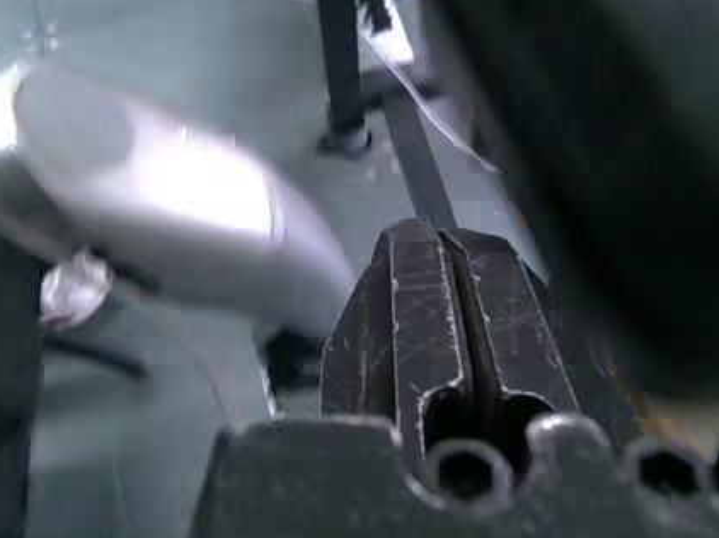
### Is the camera more than 80 centimetres away from pixel (77, 188)?
no

### Is the camera more than 90 centimetres away from pixel (120, 101)?
no

### Is the camera more than 24 centimetres away from pixel (627, 17)?
no

### Is the camera more than 5 centimetres away from pixel (496, 288)?
yes

### Is the camera more than 80 centimetres away from pixel (33, 239)?
no

